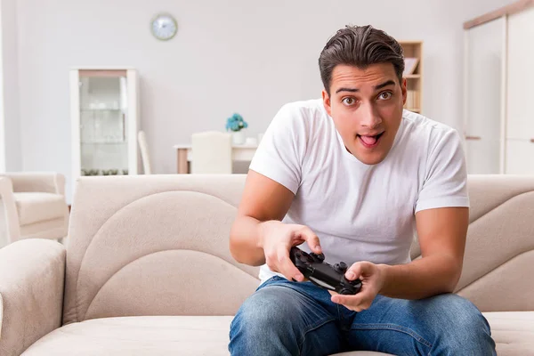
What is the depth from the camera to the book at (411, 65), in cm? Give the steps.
Edges: (410, 57), (410, 75)
True span across the view ≈ 16.7 cm
Span in the image = 75 - 57 = 18 px
Focal length ≈ 690 px
Distance = focal length * true span / span in the image = 690 * 16.7 / 18 = 640.2 cm
